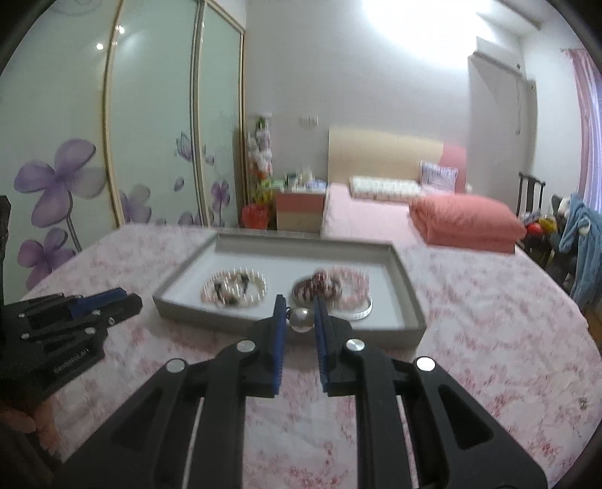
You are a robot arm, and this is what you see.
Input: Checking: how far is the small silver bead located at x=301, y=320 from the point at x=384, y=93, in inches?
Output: 94.0 in
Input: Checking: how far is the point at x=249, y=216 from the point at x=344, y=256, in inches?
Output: 70.2 in
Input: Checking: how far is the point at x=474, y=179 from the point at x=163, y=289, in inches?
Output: 109.7 in
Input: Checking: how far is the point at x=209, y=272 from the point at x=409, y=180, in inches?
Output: 85.9 in
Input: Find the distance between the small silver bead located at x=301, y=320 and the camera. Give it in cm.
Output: 11.4 cm
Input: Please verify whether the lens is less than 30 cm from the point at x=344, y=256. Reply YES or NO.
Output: NO
